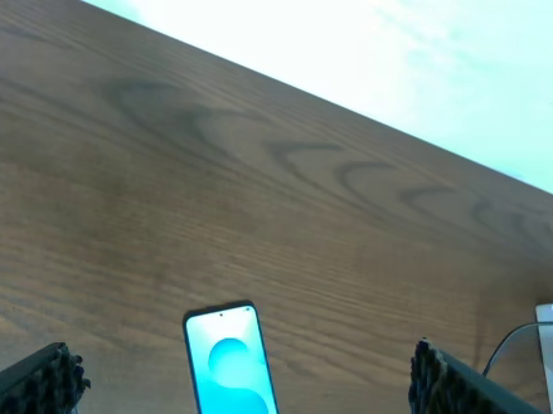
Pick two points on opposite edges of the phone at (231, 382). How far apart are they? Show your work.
True size ≈ 7.3 cm
Endpoints: (195, 390), (269, 375)
Size in the image = √((269 − 195)² + (390 − 375)²) = 76 px
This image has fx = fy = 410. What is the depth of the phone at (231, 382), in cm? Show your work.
Distance from the camera = focal length × true size ÷ size in the image = 410 × 7.3 ÷ 76 = 39.4 cm
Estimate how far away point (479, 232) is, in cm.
59.7
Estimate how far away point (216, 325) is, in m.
0.392
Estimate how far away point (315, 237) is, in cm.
47.7
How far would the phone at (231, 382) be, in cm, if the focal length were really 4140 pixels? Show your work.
Distance from the camera = focal length × true size ÷ size in the image = 4140 × 7.3 ÷ 76 = 397.7 cm
